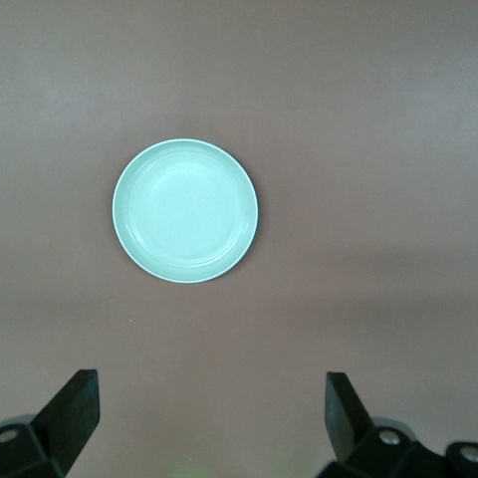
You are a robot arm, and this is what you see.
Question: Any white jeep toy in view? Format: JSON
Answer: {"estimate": false}

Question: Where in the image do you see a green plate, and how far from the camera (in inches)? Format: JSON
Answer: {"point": [186, 209], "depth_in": 22}

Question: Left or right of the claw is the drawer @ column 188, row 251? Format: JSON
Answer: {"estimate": null}

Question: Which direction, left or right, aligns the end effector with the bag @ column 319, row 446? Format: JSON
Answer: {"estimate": null}

